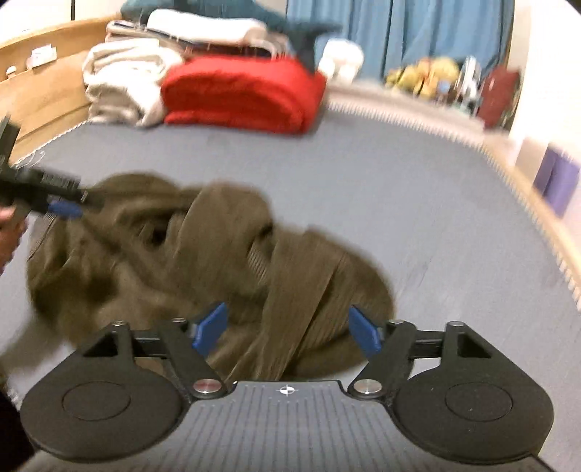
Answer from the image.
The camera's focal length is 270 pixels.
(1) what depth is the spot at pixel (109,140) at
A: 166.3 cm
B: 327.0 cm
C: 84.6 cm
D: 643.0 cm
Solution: C: 84.6 cm
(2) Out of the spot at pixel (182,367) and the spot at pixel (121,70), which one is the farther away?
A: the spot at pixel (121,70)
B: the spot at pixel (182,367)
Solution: A: the spot at pixel (121,70)
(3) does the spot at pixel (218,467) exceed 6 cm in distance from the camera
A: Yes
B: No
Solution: B: No
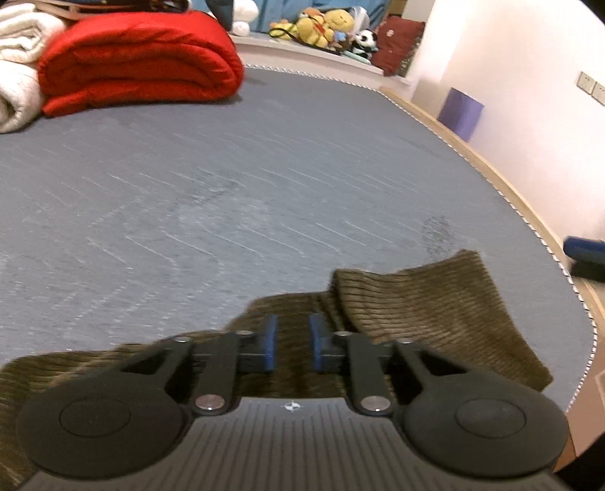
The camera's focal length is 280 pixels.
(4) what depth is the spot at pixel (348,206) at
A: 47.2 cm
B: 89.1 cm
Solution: A: 47.2 cm
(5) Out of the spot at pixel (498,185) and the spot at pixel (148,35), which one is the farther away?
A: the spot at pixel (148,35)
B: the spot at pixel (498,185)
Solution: B: the spot at pixel (498,185)
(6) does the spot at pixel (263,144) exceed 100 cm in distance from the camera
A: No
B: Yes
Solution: A: No
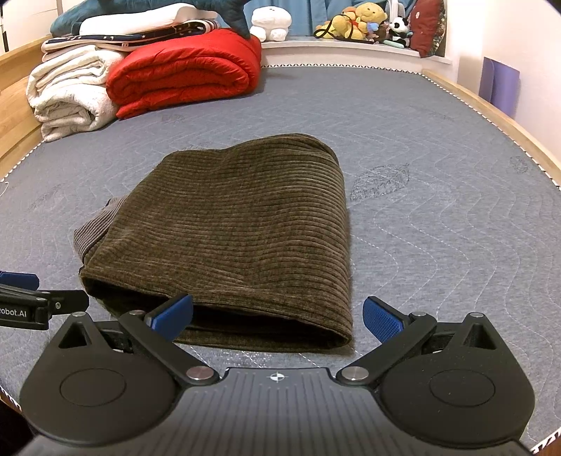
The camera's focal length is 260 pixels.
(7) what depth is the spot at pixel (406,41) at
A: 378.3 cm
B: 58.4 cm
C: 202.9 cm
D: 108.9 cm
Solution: D: 108.9 cm
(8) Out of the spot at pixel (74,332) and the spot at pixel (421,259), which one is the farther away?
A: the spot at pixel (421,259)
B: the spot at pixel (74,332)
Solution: A: the spot at pixel (421,259)
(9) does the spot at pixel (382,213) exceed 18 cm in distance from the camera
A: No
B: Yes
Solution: B: Yes
